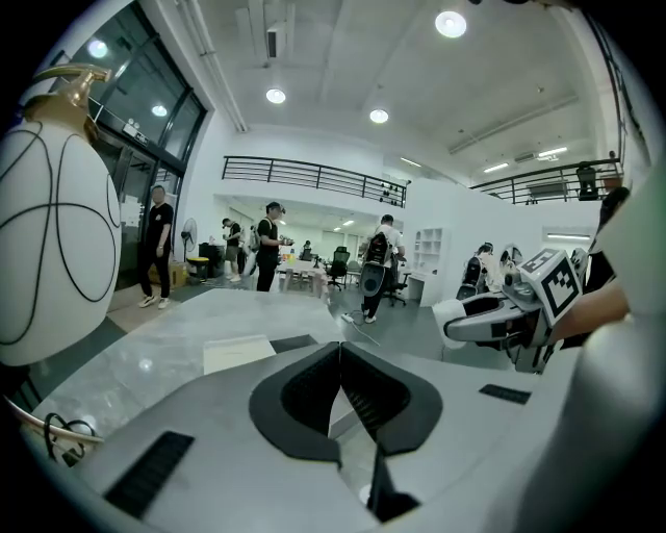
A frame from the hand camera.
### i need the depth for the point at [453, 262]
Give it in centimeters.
303 centimetres.

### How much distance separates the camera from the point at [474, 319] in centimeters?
Around 15 centimetres.

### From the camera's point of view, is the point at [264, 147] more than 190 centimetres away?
yes

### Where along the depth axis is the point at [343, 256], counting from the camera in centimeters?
About 421 centimetres from the camera.

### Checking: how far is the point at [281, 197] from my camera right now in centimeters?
About 410 centimetres.

